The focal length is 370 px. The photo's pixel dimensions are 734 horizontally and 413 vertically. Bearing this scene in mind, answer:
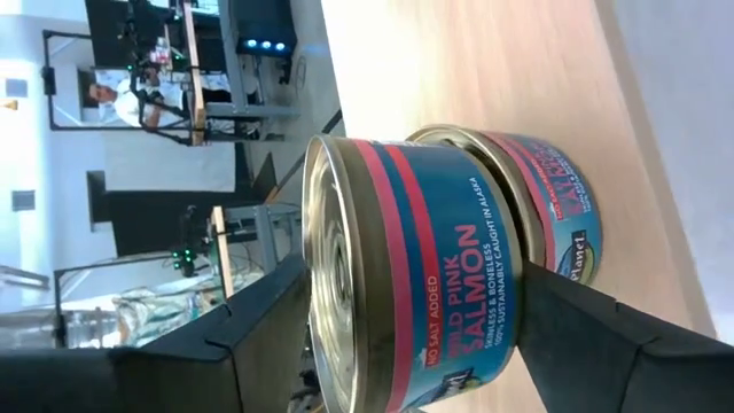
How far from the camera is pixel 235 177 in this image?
355.6cm

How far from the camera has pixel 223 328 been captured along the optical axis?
0.210 ft

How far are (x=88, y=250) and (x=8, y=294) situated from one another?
588mm

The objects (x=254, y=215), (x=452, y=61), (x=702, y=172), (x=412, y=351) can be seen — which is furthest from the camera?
(x=254, y=215)

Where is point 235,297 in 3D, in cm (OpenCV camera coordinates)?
(-2.8, 1.8, 7.6)

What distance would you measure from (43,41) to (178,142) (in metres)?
1.320

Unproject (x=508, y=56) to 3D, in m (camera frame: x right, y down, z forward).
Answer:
(0.055, -0.060, 0.146)

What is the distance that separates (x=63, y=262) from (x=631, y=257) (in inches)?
152.16

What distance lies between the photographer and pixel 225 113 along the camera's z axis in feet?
10.627

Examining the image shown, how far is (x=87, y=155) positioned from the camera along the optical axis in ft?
10.224

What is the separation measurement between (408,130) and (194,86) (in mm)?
3296

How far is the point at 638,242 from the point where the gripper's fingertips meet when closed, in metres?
0.071

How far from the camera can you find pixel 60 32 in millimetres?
3092

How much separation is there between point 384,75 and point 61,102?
3884 millimetres

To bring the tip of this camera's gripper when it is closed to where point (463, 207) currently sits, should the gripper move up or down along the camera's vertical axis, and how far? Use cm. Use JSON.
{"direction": "up", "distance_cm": 2.0}

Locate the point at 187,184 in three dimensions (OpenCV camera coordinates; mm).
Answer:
(-1685, -238, 3406)

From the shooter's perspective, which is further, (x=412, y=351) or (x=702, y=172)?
(x=702, y=172)

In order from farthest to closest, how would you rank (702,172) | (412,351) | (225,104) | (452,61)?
(225,104), (702,172), (452,61), (412,351)

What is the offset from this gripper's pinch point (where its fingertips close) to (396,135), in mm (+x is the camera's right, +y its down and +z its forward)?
(5, -63, 112)

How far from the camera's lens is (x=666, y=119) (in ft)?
0.742

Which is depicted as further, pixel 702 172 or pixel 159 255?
pixel 159 255

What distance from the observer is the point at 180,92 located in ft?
10.305

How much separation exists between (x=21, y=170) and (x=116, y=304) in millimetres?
1319

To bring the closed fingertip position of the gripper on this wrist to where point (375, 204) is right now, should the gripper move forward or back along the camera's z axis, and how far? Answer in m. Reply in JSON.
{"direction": "back", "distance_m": 0.024}

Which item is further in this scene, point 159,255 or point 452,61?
point 159,255

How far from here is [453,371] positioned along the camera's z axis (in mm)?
91

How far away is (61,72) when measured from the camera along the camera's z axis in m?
3.059
